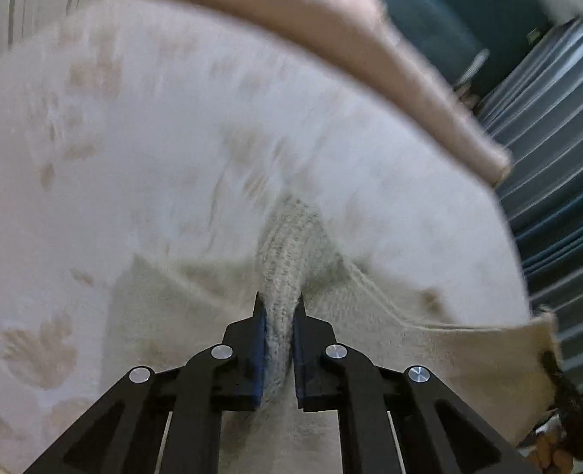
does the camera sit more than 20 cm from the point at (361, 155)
yes
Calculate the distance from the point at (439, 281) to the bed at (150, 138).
approx. 46.6 cm
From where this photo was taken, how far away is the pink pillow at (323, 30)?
approx. 58.3 cm
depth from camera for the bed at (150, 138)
approx. 24.3 cm
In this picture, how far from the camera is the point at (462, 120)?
approx. 82.4 cm
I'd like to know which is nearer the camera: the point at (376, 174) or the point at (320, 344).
the point at (320, 344)
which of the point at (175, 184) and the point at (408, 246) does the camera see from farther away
the point at (408, 246)
